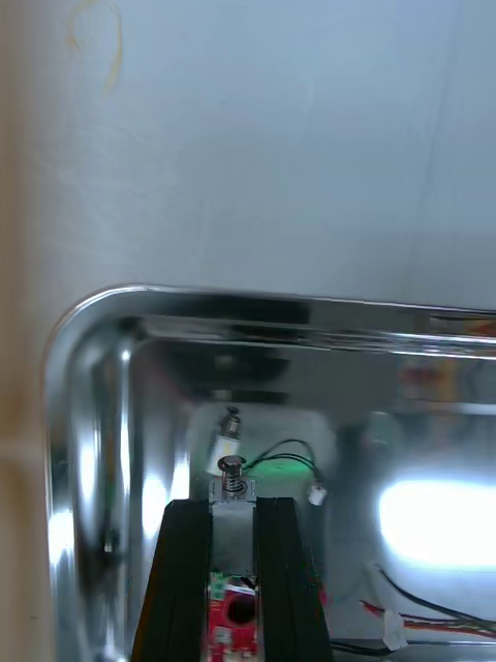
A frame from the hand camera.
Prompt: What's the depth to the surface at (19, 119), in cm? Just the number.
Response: 16.5

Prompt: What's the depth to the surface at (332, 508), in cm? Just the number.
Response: 21.2

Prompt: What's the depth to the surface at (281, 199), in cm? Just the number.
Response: 17.5

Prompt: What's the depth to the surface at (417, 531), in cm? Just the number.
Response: 21.8

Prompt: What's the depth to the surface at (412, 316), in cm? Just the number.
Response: 16.0

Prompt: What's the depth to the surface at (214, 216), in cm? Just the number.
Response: 17.6

